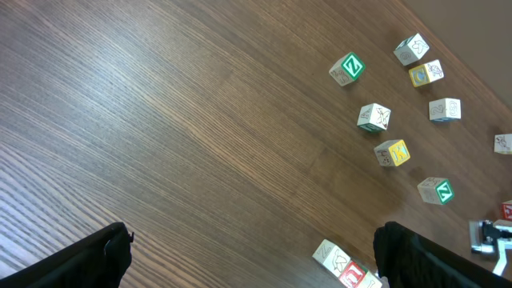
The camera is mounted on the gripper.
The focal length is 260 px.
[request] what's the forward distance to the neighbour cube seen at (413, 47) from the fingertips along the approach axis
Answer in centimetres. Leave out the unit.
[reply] 34.0
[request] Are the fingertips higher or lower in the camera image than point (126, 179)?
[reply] lower
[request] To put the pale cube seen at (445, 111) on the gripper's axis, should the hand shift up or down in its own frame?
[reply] down
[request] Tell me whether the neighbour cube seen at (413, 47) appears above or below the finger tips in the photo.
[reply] above
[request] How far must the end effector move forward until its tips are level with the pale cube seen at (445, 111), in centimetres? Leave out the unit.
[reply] 30.7
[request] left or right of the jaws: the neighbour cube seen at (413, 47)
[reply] right
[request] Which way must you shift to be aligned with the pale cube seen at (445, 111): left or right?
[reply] right
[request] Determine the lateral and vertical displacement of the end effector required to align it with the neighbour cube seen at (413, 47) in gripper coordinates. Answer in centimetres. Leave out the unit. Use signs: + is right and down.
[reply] 23.5, -3.4
